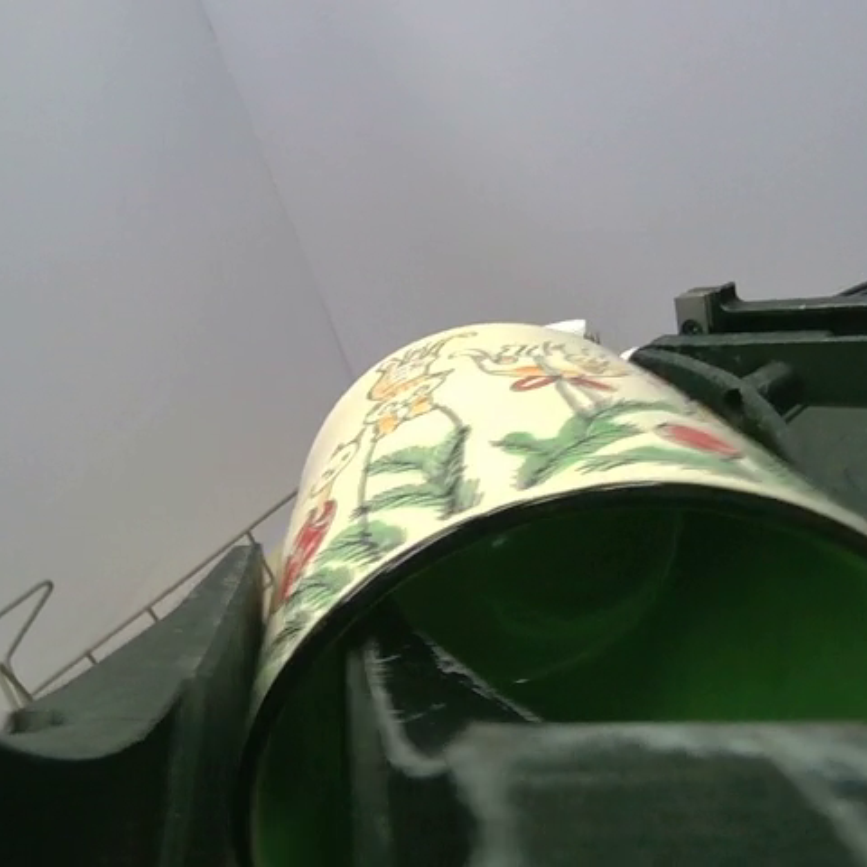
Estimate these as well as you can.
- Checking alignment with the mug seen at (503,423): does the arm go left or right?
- Right
